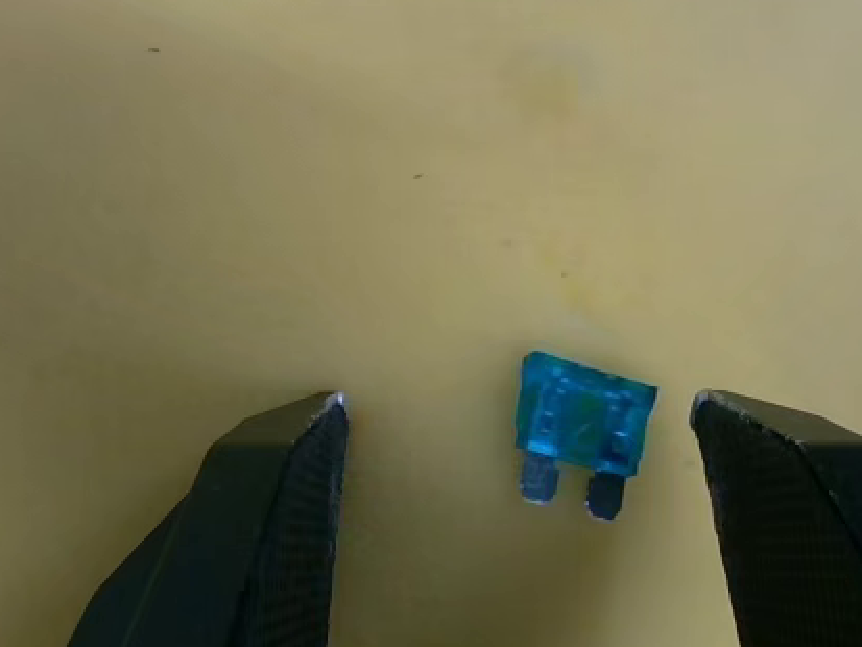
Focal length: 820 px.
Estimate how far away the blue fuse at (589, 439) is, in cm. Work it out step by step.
Physical span ≈ 1.7 cm
Edges: (515, 422), (641, 452)
Apparent span = sqrt((641 - 515)^2 + (452 - 422)^2) = 130 px
Distance from the camera = focal length * physical span / apparent span = 820 * 1.7 / 130 = 10.7 cm
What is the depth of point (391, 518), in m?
0.099
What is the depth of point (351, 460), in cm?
10.0
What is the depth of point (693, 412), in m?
0.105
